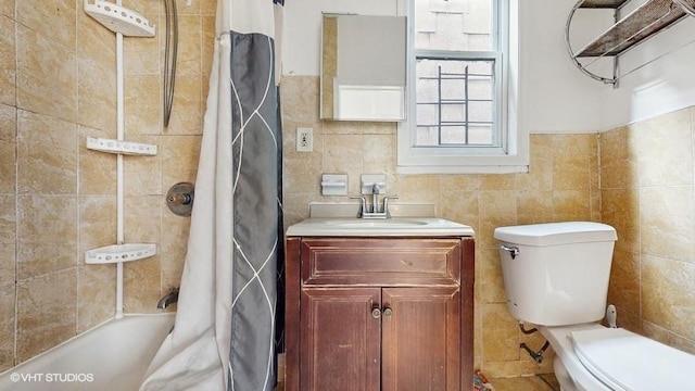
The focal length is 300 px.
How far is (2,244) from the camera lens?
0.86 metres

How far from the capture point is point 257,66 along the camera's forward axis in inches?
42.6

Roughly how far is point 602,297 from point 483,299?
0.47m

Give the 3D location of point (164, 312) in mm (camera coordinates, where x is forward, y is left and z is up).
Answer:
(1356, 826, -527)

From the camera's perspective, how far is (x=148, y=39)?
1.36m

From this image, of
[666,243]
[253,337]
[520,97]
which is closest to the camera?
[253,337]

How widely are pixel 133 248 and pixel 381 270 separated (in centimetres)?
104

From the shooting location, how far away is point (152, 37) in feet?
4.45

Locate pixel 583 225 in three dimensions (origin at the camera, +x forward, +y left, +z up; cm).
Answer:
(131, -103, -13)

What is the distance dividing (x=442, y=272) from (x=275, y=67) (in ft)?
3.23

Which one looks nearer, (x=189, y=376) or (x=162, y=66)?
(x=189, y=376)

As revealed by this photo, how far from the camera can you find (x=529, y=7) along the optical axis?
154cm

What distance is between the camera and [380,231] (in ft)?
3.35

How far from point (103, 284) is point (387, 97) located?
4.88 ft

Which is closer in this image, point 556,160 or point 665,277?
point 665,277

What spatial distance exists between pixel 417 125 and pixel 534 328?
119 centimetres

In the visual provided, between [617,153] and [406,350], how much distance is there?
4.57 feet

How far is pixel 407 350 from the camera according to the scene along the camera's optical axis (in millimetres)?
1004

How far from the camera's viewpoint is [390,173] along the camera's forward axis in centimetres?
152

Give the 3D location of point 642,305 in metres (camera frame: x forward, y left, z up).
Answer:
(1.33, -1.30, -0.49)

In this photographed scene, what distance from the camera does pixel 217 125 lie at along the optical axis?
1092 millimetres

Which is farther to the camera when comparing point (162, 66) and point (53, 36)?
point (162, 66)

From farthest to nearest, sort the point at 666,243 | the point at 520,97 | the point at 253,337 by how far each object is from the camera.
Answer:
the point at 520,97 > the point at 666,243 > the point at 253,337
